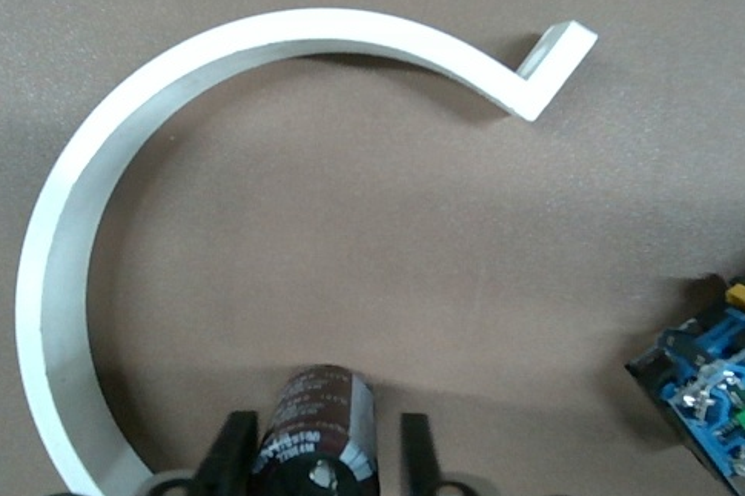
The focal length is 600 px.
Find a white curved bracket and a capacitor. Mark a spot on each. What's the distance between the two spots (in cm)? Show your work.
White curved bracket: pixel (91, 452), depth ≈ 16.0 cm
Capacitor: pixel (314, 486), depth ≈ 13.2 cm
Gap in the image plane ≈ 6.3 cm
Depth gap = 16.0 − 13.2 = 2.8 cm
Straight-line distance = √(gap in the image plane² + depth gap²) = √(6.3² + 2.8²) = 6.9 cm
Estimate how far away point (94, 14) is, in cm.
16.4
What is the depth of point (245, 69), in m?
0.163
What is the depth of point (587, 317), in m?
0.175
